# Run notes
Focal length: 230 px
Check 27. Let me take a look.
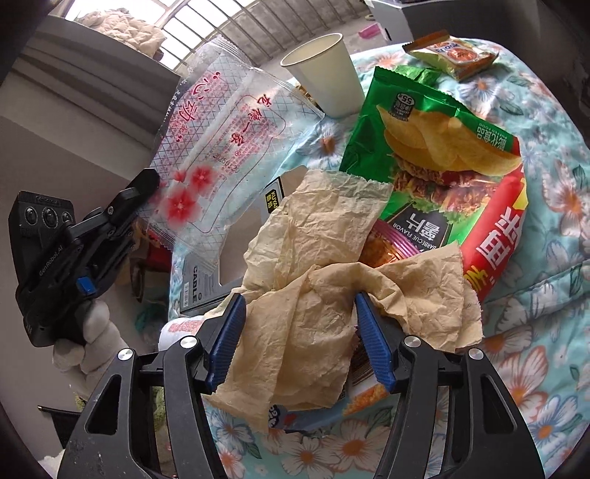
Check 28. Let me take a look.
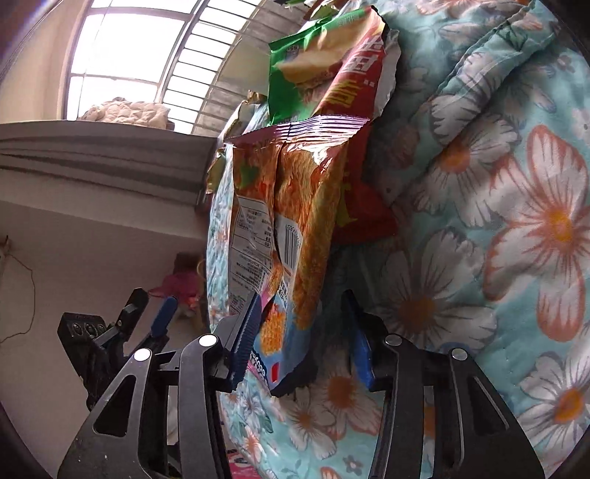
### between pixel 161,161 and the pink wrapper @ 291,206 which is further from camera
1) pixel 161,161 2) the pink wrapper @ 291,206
1

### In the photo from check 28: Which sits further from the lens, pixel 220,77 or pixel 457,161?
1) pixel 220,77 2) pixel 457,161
1

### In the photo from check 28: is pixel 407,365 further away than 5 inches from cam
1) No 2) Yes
1

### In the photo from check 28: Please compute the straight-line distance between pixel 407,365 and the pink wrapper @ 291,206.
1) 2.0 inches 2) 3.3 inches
2

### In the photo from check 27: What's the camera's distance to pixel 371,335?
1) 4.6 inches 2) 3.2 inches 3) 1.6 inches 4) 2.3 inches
2

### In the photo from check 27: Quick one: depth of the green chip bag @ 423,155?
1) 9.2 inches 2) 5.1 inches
2

